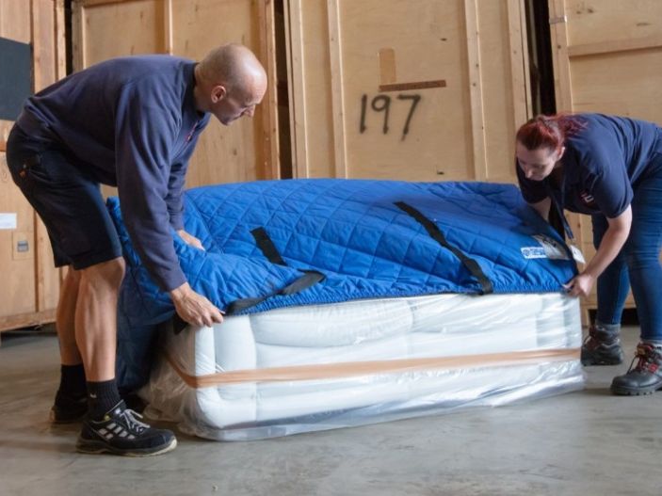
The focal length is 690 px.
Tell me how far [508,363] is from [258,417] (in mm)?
760

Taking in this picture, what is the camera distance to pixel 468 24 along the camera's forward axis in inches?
137

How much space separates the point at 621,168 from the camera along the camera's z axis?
1996 mm

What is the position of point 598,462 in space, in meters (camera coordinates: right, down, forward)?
(0.58, 0.46, 1.49)

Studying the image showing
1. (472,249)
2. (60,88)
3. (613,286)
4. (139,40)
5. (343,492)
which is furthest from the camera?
(139,40)

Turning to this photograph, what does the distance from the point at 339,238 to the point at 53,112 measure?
84 centimetres

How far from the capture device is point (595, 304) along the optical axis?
10.9 feet

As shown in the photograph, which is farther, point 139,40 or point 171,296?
point 139,40

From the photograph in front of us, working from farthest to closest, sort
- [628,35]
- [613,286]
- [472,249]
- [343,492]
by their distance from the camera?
[628,35], [613,286], [472,249], [343,492]

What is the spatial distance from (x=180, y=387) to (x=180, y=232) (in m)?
0.44

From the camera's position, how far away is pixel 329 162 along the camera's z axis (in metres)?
3.68

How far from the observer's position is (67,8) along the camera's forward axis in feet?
14.8

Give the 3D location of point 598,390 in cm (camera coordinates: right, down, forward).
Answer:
(83, 44, 214)

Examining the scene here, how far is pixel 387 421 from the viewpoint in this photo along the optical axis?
1.87 m

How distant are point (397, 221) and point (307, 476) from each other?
895 millimetres

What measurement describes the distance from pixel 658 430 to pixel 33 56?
3.53 meters

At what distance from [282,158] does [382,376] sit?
7.35 ft

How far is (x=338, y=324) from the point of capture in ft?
5.90

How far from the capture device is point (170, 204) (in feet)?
6.39

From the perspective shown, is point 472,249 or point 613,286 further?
point 613,286

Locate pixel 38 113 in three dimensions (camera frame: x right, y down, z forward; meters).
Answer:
(-0.72, -0.33, 1.69)

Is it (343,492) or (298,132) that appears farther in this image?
(298,132)

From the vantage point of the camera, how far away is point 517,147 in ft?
6.43
